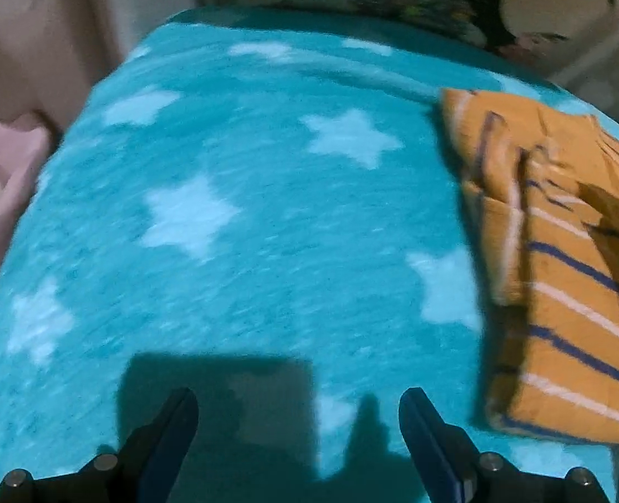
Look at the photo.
The distance from the camera to the point at (367, 366) is 148 millimeters.
Seen from the camera, the point at (351, 498) lies at a depth of 121 millimeters.
The camera is separated from the point at (491, 418) by 125 millimeters.
